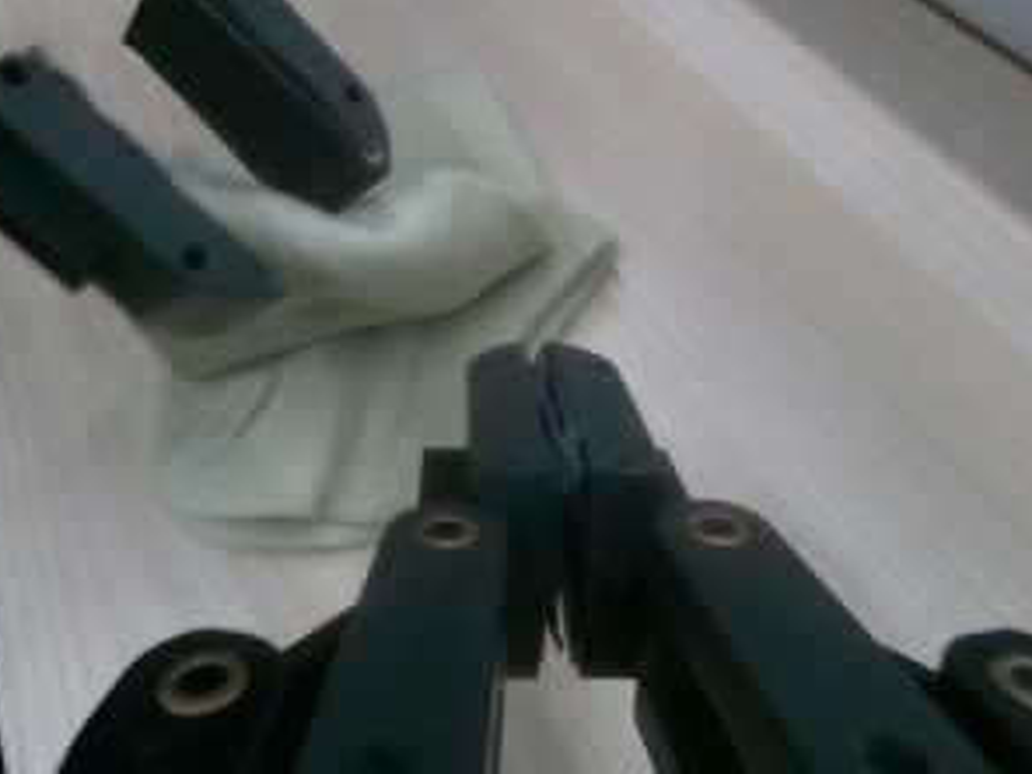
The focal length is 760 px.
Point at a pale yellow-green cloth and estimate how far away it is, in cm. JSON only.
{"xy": [456, 264], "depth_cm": 13.7}
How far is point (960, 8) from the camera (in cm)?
17.7
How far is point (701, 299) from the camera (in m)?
0.15
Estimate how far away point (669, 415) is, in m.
0.14
